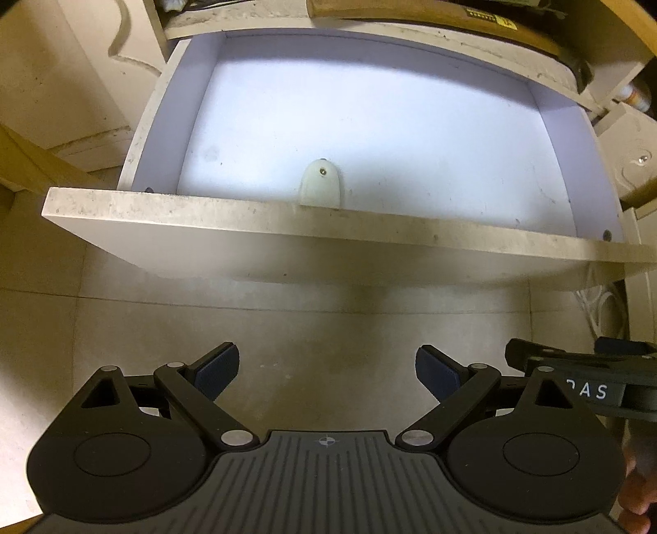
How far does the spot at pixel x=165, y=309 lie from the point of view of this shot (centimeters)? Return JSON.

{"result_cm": 30.4}

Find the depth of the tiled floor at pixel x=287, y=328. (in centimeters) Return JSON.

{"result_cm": 30.9}

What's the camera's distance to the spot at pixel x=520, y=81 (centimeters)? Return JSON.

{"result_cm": 29.7}

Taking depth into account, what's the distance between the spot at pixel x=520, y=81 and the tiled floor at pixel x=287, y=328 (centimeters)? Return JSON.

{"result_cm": 44.9}

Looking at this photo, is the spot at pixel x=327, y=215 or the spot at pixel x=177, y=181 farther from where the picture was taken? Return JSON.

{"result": "spot at pixel x=177, y=181"}

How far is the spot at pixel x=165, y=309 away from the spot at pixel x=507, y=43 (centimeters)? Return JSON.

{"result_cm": 45.6}

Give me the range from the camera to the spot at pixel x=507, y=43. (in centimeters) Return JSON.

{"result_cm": 19.3}

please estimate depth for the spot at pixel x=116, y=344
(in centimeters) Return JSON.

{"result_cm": 28.9}

